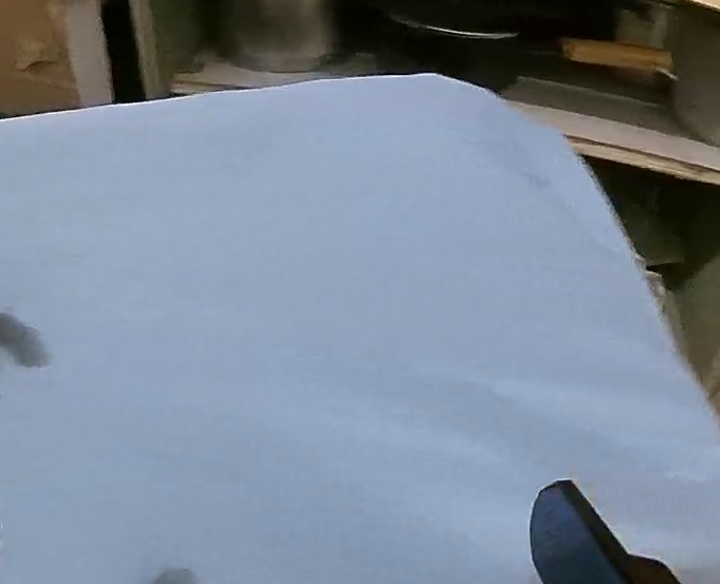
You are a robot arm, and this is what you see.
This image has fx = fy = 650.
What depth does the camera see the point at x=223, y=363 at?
Around 20.7 cm.
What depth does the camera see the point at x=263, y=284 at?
Around 23.6 cm.
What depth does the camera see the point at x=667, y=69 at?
Around 60.4 cm.
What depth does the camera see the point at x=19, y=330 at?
Around 21.2 cm.
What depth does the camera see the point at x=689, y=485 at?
Around 17.9 cm.
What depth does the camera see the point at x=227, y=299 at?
Around 23.0 cm.
